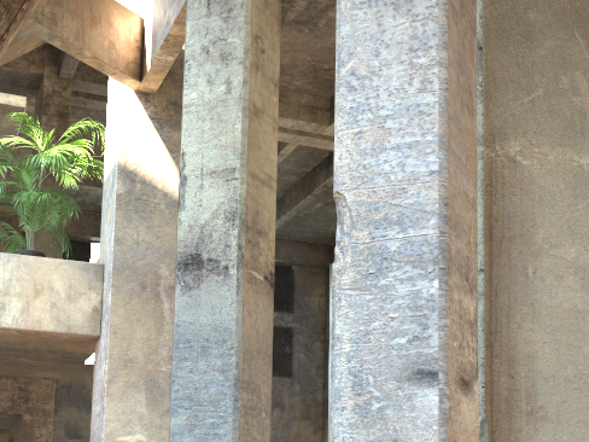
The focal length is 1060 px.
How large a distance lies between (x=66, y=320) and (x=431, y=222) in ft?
26.5

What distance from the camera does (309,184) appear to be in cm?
2377

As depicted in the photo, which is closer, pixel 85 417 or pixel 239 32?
pixel 239 32

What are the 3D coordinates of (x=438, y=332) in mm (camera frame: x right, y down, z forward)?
(366, 282, 2675)

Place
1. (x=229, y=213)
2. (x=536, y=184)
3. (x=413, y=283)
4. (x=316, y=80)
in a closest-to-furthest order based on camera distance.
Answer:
(x=413, y=283), (x=536, y=184), (x=229, y=213), (x=316, y=80)

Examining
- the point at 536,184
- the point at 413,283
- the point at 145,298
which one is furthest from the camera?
the point at 145,298

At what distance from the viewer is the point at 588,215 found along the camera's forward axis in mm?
3867

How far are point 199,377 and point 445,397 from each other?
199cm

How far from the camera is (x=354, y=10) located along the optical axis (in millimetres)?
3045

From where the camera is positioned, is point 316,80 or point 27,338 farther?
point 316,80

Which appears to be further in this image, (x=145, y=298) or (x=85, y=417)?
(x=85, y=417)

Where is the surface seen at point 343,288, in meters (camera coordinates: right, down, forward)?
(0.13, 0.18, 2.83)

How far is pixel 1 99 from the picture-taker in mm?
12551

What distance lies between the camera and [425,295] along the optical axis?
272cm

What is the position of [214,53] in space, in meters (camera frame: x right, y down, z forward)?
(-0.34, -0.72, 4.87)

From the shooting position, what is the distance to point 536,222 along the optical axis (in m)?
3.78

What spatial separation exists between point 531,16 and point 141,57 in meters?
7.15

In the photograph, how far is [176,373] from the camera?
4505 millimetres

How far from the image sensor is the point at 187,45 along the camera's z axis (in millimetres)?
4940

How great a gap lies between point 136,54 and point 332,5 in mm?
6613

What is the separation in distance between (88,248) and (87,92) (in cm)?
920

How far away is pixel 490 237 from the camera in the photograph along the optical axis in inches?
146

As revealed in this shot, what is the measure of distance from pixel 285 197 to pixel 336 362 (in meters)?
22.5
